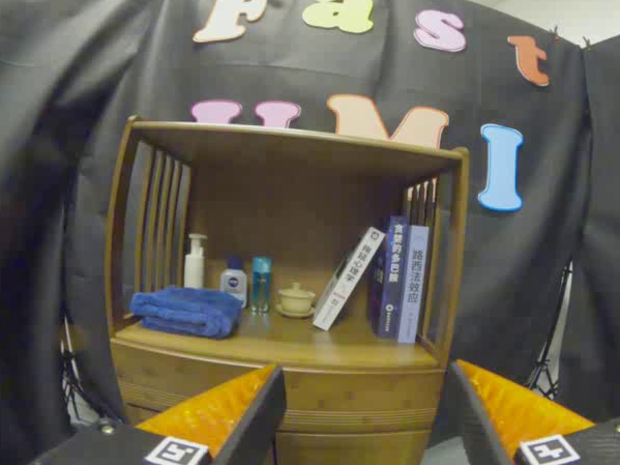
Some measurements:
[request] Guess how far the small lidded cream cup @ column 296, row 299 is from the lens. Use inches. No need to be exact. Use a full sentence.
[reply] The camera is separated from the small lidded cream cup @ column 296, row 299 by 28 inches.
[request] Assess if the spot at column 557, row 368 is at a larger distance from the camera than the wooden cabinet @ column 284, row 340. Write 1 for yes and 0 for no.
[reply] 1
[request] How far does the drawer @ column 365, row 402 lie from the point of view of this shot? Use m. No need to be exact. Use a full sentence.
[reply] In this image, the depth of the drawer @ column 365, row 402 is roughly 0.46 metres.
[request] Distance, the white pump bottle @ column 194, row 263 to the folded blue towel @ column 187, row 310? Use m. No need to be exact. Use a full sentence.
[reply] A straight line from the white pump bottle @ column 194, row 263 to the folded blue towel @ column 187, row 310 would be 0.22 metres long.
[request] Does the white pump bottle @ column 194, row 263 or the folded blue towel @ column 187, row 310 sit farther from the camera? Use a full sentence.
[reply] Of the white pump bottle @ column 194, row 263 and the folded blue towel @ column 187, row 310, the camera is farther from the white pump bottle.
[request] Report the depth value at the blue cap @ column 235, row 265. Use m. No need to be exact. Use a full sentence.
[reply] The distance between the lens and the blue cap @ column 235, row 265 is 0.77 metres.
